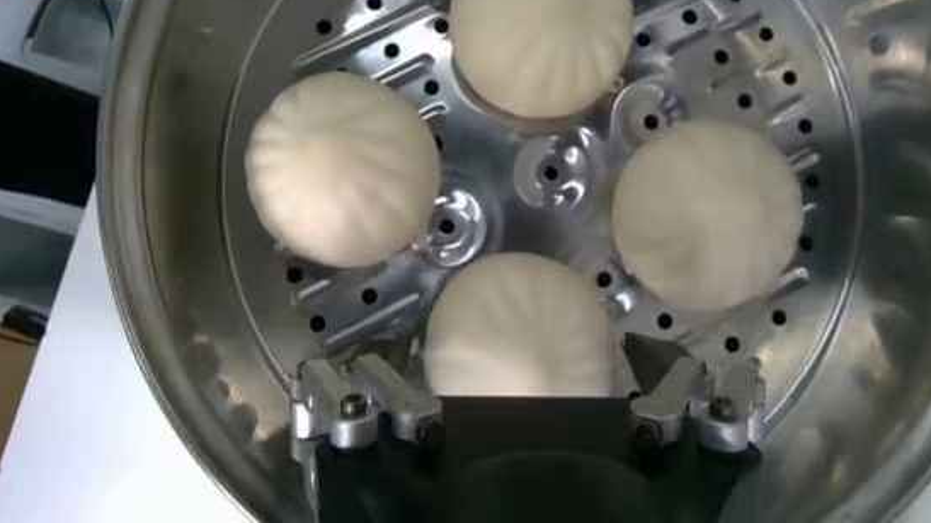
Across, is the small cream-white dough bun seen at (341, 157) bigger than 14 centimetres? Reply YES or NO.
NO
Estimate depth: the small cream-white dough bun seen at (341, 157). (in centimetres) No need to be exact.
20 centimetres
